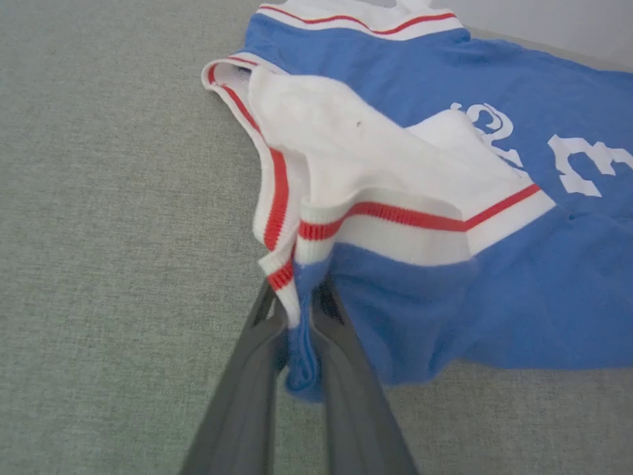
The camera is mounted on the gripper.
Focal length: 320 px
How far back from the lens is point (589, 171), in centimeters? Format: JSON

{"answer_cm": 20.7}

So how far away from us is point (541, 233) in this picture, in centimeters? Format: JSON

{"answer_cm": 15.8}

Which one's nearer, point (560, 403) or point (554, 159)? Format: JSON

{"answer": "point (560, 403)"}

Next: point (47, 47) or point (589, 103), which is closer to the camera? Format: JSON

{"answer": "point (47, 47)"}

What is the depth value of point (232, 195), in centimeters? Format: JSON

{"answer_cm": 16.2}

